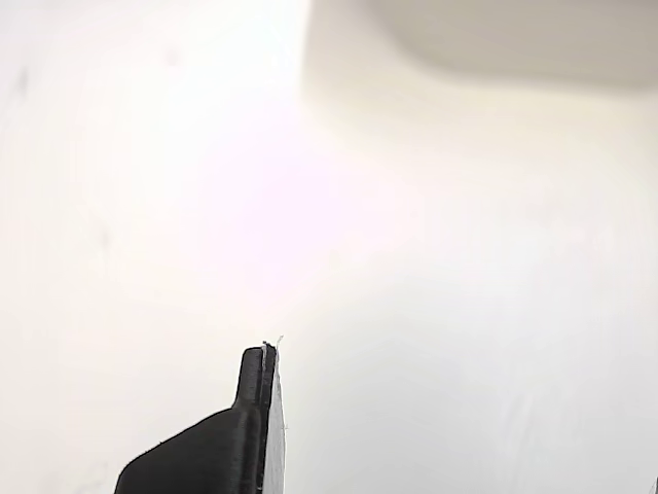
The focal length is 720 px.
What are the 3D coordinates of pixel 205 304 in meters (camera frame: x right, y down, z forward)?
(-0.053, 0.020, 0.261)

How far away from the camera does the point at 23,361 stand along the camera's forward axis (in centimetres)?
25.5

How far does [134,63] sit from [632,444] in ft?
0.917

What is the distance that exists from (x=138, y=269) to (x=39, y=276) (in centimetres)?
4.7

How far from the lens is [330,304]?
0.845 ft

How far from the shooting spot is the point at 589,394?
0.233 m

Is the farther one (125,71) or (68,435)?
(125,71)

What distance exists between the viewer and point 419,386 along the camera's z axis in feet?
0.788

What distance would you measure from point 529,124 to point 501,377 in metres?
0.112

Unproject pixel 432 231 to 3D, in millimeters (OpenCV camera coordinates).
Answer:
(32, -7, 269)

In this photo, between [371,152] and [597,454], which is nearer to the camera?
[597,454]

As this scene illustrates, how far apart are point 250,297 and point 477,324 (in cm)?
8.3

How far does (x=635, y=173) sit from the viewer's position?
274 mm

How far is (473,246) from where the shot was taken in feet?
0.867

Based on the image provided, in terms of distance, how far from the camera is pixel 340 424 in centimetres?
23.6

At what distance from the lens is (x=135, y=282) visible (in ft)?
0.878

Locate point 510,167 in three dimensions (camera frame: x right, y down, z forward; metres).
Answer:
(0.066, -0.033, 0.279)

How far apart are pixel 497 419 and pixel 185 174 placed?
0.160 m

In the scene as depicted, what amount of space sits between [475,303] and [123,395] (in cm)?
13.4

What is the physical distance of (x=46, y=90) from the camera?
1.054 ft
